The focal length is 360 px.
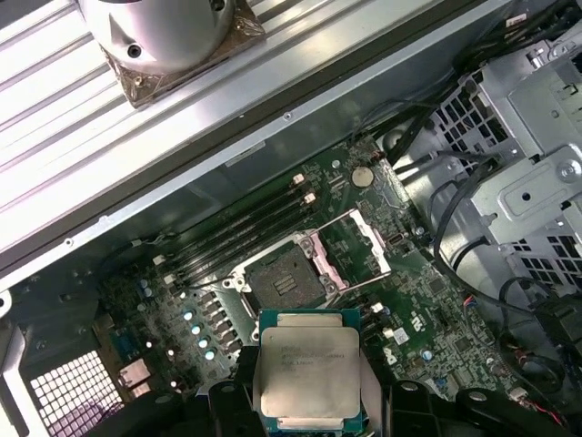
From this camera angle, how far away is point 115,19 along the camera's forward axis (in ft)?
1.011

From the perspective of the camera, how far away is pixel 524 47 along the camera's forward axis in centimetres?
25.8

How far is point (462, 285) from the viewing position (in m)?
0.326

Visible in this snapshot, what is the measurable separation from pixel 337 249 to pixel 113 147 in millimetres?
255

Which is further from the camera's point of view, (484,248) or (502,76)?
(484,248)

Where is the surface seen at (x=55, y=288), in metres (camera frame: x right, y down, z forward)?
(-0.164, 0.046, 0.251)

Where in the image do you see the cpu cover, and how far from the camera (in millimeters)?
(356, 243), 340 millimeters

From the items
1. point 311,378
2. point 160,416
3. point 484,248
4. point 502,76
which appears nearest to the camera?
point 160,416

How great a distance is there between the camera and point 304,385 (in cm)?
15.4

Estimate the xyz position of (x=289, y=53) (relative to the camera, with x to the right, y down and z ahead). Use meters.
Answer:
(0.001, -0.178, 0.378)

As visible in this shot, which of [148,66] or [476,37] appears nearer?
[476,37]

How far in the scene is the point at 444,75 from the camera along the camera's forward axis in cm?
33.2

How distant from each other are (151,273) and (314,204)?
0.167 meters

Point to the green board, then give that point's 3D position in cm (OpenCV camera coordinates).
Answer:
[427,299], at (12.9, 7.2, 33.5)

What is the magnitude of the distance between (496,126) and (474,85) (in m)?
0.036

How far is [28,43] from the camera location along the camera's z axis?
1.264 ft

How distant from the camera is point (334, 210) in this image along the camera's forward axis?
34.3 cm

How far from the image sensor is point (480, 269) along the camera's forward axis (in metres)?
0.348

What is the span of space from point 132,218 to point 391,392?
15.8 centimetres
